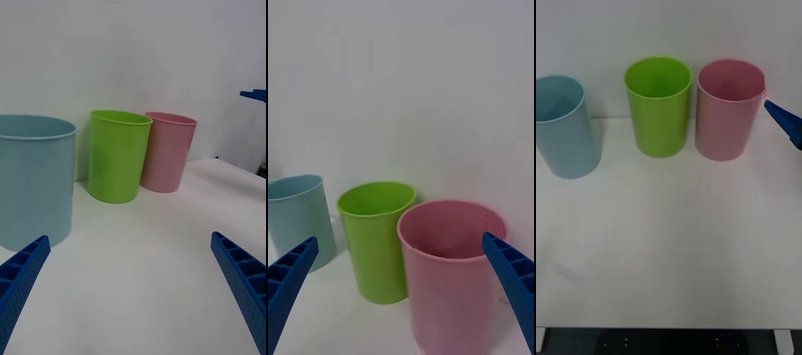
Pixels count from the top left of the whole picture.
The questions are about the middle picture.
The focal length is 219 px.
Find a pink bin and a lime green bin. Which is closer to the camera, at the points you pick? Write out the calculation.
Pink bin: at (451, 288), depth ≈ 28.3 cm
Lime green bin: at (376, 249), depth ≈ 40.8 cm
Compare the depths: 28.3 < 40.8
Answer: pink bin
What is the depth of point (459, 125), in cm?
38.6
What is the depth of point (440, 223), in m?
0.413
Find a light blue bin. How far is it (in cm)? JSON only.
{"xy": [295, 217], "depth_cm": 51.1}
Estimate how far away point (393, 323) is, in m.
0.421
